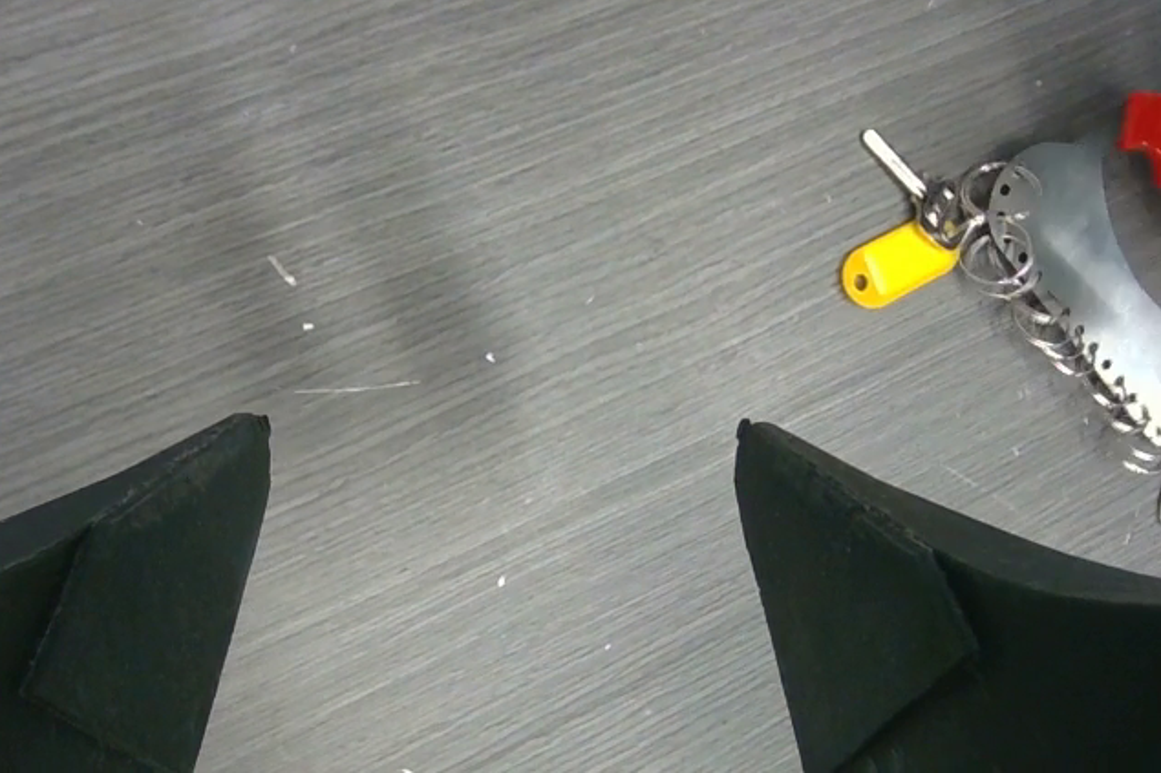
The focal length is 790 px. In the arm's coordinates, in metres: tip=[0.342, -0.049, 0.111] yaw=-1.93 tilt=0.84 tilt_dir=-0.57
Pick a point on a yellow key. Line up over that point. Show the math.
Yellow key: at (898, 262)
Going straight down, the gripper lands at: (433, 381)
Error right in the picture ≈ 0.160 m
Error up in the picture ≈ 0.037 m
Picture right, in the arm's axes = (cos(yaw), sin(yaw)) = (cos(-1.93), sin(-1.93)) = (-0.352, -0.936)
Picture up, in the arm's axes = (-sin(yaw), cos(yaw)) = (0.936, -0.352)
Move = error right · picture right + error up · picture up = 0.160 · (-0.352, -0.936) + 0.037 · (0.936, -0.352) = (-0.022, -0.163) m
Goal = tip + move = (0.342, -0.049) + (-0.022, -0.163) = (0.320, -0.212) m
Length of the move = √((-0.022)² + (-0.163)²) = 0.164 m
Lined up to begin with (within 0.02 m)? 0.164 ≥ 0.02, so no
